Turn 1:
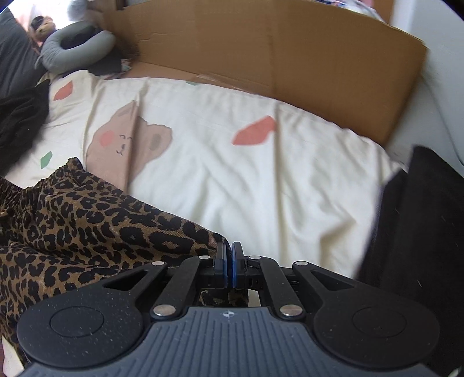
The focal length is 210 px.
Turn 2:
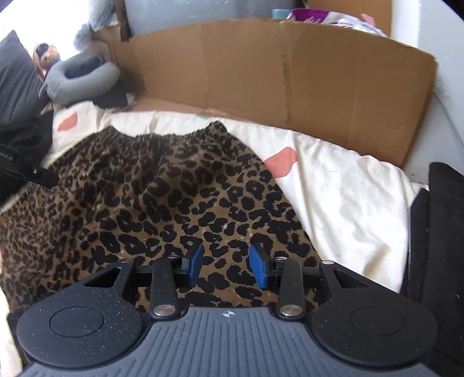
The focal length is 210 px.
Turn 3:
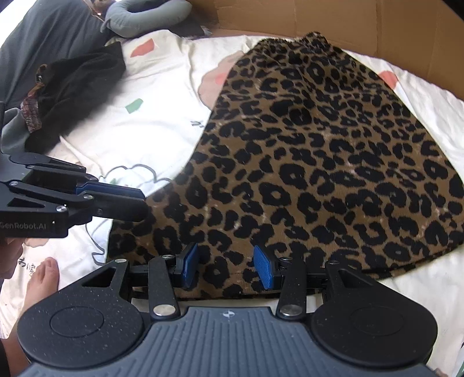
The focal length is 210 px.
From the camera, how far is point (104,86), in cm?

37.8

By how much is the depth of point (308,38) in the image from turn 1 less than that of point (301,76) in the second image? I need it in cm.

5.2

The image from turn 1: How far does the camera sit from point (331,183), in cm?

25.5

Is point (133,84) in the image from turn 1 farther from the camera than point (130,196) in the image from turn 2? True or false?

true

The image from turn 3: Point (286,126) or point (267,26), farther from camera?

point (267,26)

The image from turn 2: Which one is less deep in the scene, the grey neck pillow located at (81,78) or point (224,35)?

point (224,35)

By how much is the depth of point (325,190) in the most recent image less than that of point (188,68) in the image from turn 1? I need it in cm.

30.0

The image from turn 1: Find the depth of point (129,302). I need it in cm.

5.5

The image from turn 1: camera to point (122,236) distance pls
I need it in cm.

17.3

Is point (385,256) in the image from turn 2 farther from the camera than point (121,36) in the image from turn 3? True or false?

false

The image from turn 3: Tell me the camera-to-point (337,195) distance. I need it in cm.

16.9

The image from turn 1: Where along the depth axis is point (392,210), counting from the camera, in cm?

20.8

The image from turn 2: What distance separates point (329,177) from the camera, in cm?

27.1

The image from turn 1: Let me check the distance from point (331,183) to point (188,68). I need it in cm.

44.3

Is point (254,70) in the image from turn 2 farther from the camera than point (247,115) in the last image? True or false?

true

